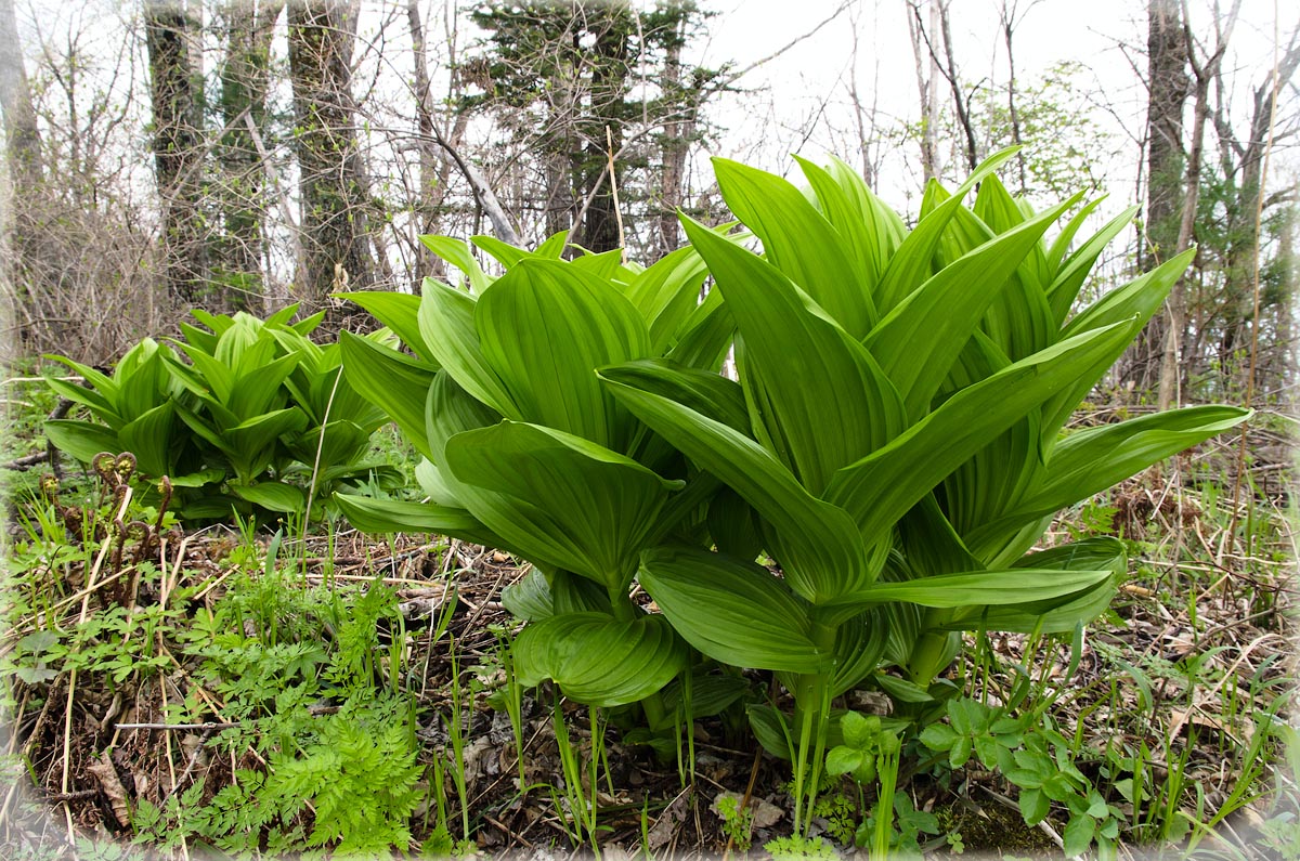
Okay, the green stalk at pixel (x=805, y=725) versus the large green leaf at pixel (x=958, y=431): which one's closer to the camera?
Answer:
large green leaf
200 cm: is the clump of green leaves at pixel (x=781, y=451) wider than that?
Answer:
No
